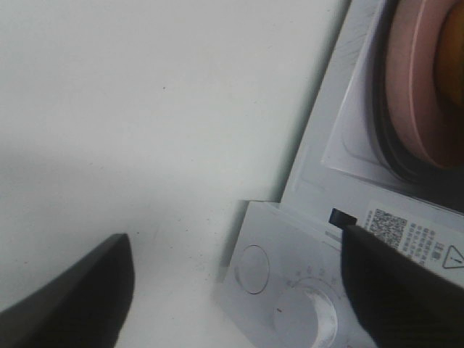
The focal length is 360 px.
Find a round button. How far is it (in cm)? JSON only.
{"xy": [253, 267], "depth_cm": 27.7}
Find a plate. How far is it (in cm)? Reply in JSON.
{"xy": [409, 87], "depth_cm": 25.7}
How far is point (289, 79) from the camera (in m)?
0.300
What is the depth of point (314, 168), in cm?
27.4
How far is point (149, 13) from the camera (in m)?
0.225
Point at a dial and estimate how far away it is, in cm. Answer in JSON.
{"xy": [304, 313], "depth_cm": 21.9}
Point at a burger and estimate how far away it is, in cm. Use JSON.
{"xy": [454, 58], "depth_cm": 30.3}
